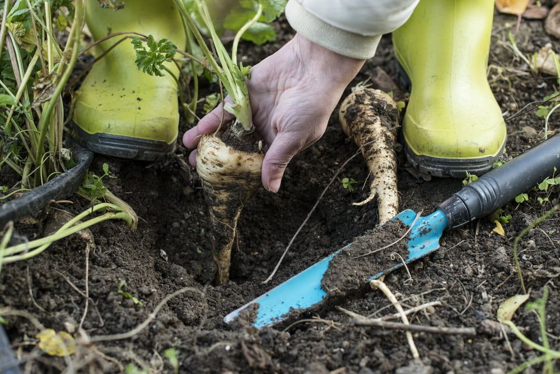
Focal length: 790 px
Roughly how long would you say the small twig near (312, 211) is? I need it in mm. Just the number.
=> 193
Judging by the image, how wide do you think the small twig near (312, 211) is? I need it in mm. Just the number.
=> 3
